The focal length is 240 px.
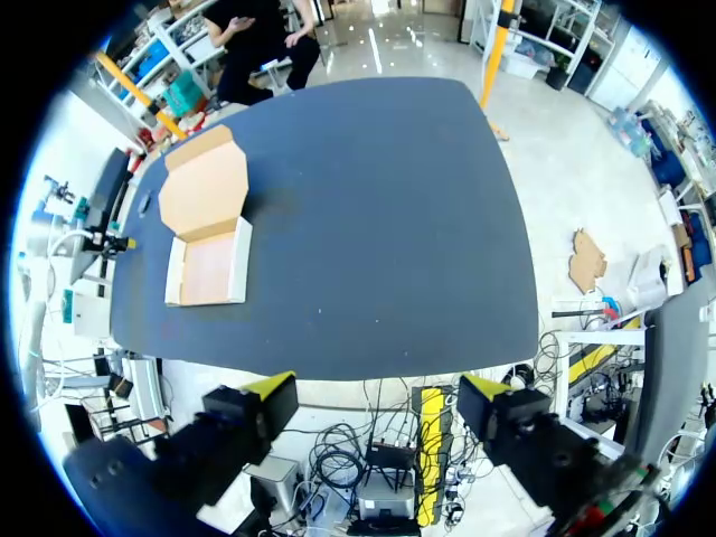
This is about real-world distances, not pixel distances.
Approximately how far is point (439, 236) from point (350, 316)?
180 mm

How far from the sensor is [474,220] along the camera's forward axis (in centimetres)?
34.6

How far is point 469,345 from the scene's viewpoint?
0.32 metres

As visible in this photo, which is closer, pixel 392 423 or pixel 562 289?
pixel 392 423

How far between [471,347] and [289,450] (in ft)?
3.61

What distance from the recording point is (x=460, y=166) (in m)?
0.37

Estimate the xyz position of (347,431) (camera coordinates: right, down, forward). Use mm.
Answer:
(-121, 645, 905)

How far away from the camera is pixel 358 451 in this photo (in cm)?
87.5

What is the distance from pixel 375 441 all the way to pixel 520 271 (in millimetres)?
934

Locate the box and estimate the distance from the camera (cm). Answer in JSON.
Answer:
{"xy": [206, 231], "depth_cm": 35.6}

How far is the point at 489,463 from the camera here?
901 millimetres

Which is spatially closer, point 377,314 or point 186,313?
point 377,314

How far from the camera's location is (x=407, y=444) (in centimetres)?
87.5

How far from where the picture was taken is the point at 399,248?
1.141ft

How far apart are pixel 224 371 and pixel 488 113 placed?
8.429ft

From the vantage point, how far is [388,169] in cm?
37.4

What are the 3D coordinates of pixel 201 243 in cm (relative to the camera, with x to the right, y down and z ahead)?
(-35.9, -9.2, 38.5)

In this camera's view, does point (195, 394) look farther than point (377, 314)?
Yes
